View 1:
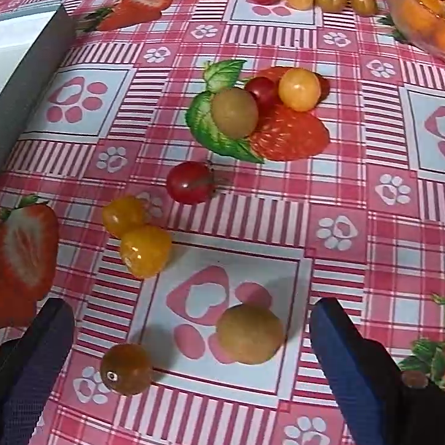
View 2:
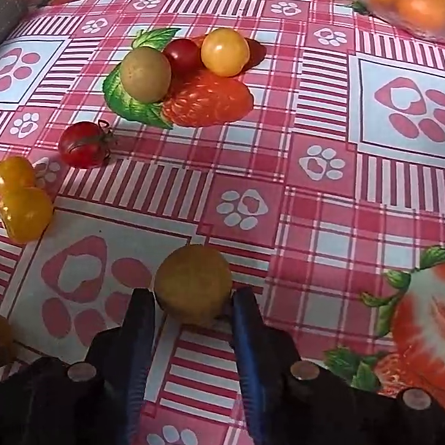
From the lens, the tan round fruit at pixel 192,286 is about 112 mm away.
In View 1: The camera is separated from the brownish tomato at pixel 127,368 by 140 mm.
